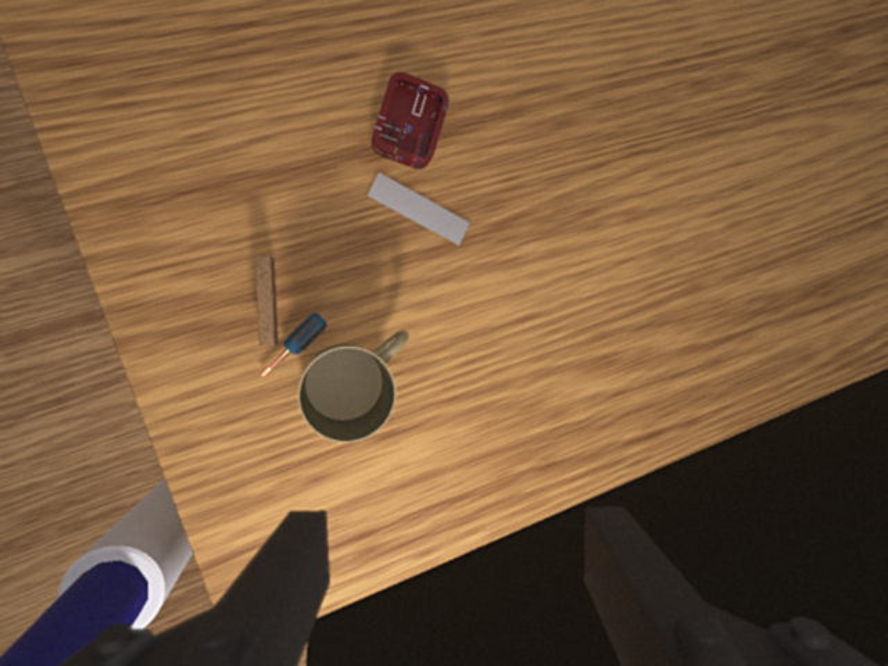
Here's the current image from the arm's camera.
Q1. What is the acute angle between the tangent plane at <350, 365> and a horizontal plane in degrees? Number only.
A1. 0

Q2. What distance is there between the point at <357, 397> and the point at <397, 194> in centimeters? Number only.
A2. 22.2

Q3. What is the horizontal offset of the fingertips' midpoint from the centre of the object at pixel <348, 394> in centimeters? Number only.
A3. 1.5

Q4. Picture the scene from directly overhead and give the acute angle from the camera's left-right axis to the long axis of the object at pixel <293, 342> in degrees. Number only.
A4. 45

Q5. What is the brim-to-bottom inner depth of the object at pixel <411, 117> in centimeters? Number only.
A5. 1.4

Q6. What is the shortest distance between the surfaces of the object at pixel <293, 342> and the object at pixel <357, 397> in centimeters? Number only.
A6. 1.2

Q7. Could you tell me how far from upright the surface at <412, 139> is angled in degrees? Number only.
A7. 90

